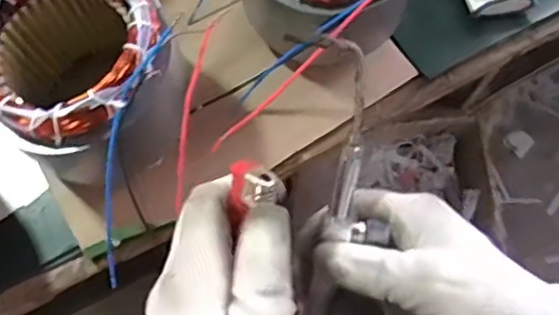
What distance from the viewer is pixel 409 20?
61.9cm

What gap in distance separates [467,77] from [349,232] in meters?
0.382

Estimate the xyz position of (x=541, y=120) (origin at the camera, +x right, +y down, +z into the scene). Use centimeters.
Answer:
(62.7, -9.4, 153.8)

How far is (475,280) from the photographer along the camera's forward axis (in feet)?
0.942

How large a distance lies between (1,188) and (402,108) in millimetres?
385

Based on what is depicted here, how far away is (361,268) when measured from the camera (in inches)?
11.74

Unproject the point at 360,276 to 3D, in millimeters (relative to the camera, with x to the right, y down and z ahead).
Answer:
(37, 53, 299)

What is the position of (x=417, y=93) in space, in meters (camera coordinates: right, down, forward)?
(0.134, -0.063, 0.617)

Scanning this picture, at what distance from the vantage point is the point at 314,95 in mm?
612

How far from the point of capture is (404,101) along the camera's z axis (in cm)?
61.8

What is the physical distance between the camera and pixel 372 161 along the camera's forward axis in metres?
1.238

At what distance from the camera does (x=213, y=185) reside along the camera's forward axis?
0.282 metres

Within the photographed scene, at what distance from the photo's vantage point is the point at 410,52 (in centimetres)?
62.4

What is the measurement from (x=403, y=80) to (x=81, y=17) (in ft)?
1.022

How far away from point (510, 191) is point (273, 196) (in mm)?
1312

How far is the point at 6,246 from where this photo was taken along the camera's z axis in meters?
0.586

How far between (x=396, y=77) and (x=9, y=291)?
0.405 m
